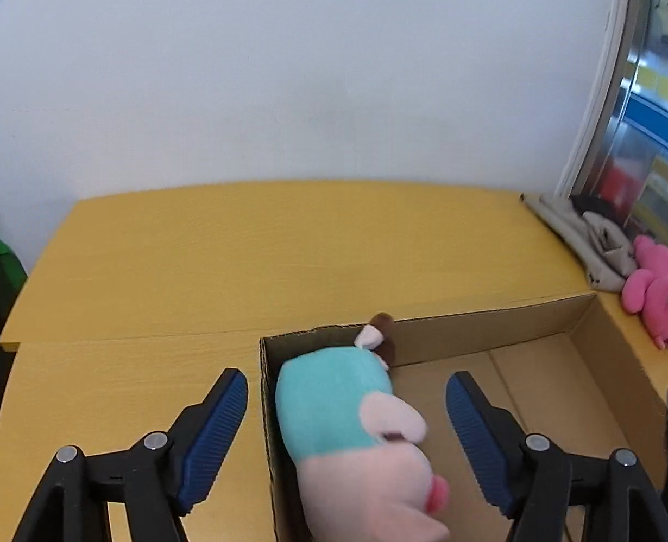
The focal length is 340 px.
[INFO] the spot at (151, 349) or the spot at (357, 311) farther away: the spot at (357, 311)
[INFO] direct distance the spot at (357, 311)–the spot at (499, 51): 0.622 m
[INFO] farther item, the spot at (499, 51) vs the spot at (149, 344): the spot at (499, 51)
[INFO] farther one between the spot at (227, 301) and the spot at (359, 524): the spot at (227, 301)
[INFO] the spot at (68, 313) z-depth: 0.337 m
